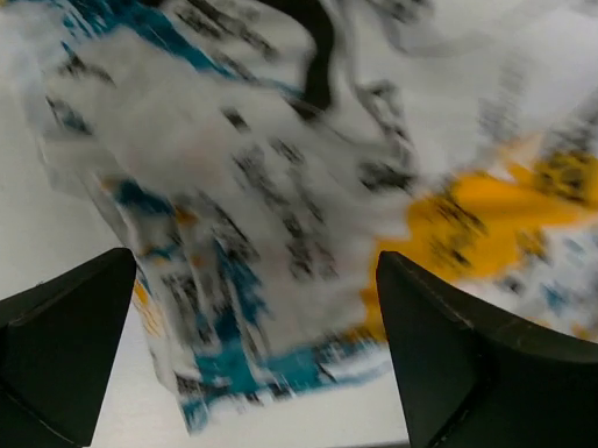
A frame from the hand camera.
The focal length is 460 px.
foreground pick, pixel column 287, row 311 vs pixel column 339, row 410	pixel column 287, row 311
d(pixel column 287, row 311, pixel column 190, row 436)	8.0 inches
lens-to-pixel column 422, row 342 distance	4.3 inches
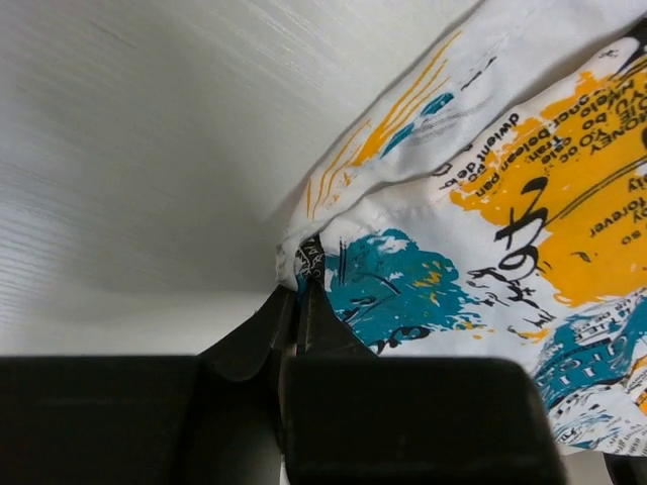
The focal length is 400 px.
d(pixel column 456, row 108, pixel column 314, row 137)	1.4 inches
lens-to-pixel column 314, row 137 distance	4.0 inches
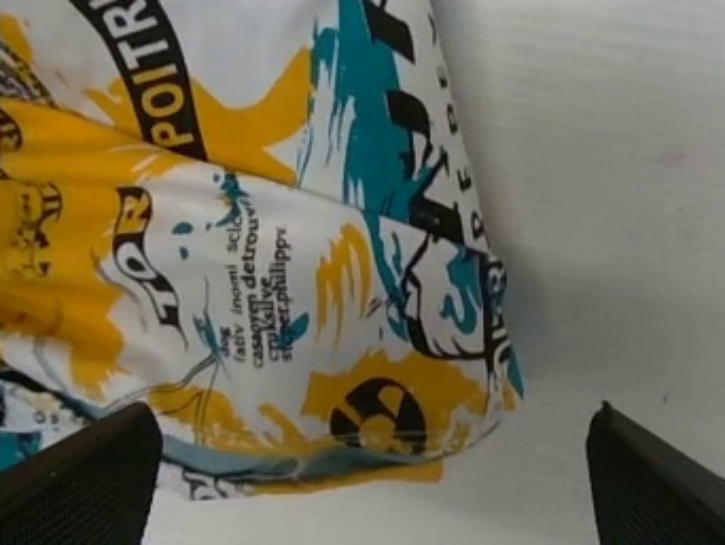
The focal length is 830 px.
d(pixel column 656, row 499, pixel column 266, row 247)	4.6 inches
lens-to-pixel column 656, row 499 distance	4.2 inches
